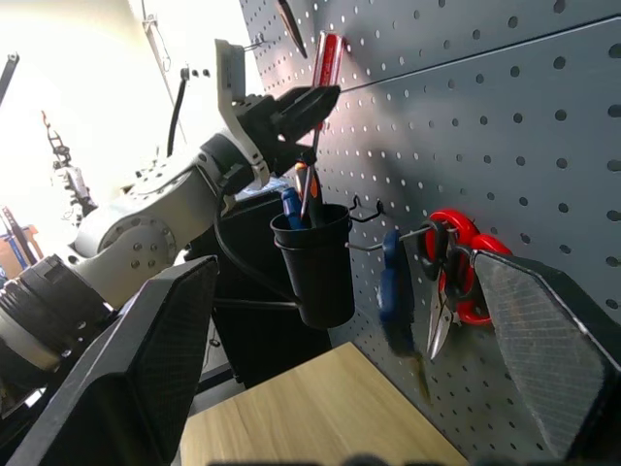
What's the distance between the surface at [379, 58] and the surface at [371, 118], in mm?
57
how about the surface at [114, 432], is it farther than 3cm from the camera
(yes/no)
yes
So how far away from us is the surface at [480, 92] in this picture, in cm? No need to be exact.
23
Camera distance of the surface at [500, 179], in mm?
241
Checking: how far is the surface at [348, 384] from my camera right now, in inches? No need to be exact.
21
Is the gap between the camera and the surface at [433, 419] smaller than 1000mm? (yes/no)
yes
